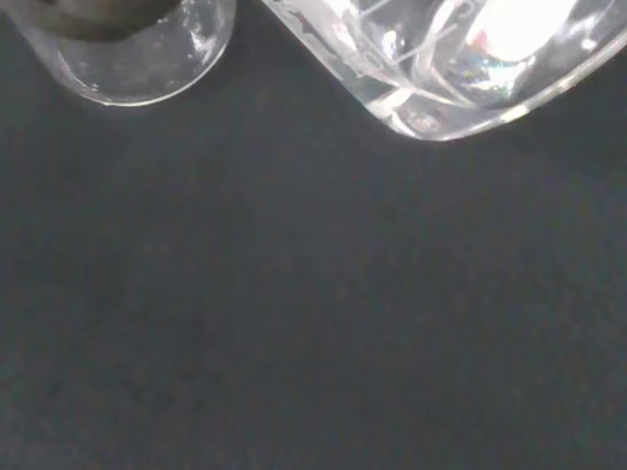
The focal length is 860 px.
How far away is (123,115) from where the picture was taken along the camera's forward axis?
0.26m

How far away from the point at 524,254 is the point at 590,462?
0.185 ft

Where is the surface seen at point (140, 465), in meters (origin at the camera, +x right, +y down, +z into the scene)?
(-0.046, 0.061, 0.227)

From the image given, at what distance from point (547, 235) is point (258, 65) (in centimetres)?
9.8

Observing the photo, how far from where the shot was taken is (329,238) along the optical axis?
24.5cm

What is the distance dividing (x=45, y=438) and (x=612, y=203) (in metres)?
0.17

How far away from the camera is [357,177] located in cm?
25.0

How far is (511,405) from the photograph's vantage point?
228mm

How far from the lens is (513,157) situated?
0.25 meters

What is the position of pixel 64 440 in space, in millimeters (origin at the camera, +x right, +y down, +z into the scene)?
(-67, 56, 230)

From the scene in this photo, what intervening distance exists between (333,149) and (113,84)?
6.7 centimetres

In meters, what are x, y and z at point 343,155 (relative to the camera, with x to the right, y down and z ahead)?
(0.009, -0.023, 0.252)

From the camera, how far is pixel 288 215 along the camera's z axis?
0.812ft

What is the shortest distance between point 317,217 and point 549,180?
0.07 m

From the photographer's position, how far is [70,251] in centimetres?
24.7

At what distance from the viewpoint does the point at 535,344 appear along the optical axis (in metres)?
0.23

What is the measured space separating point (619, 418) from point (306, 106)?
12.1cm

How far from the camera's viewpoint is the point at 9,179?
0.836 feet

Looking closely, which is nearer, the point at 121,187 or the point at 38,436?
the point at 38,436
